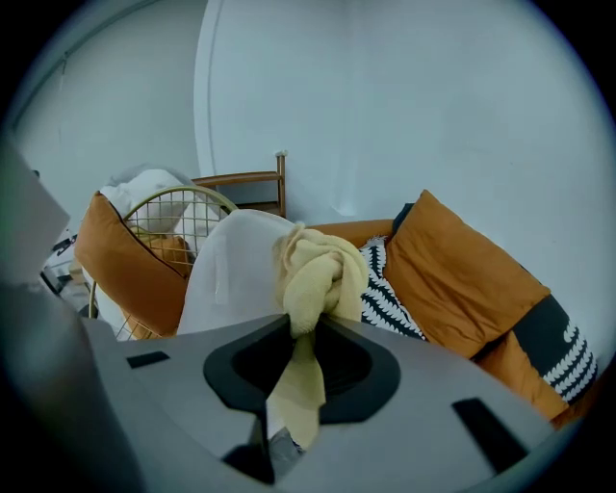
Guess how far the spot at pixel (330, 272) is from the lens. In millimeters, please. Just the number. 106
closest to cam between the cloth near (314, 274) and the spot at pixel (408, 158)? cloth near (314, 274)
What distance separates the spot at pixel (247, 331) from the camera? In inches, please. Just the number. 2.9
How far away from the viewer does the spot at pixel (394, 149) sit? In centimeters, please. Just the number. 60.9
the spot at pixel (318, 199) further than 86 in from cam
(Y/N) N
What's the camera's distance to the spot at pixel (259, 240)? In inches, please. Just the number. 7.0
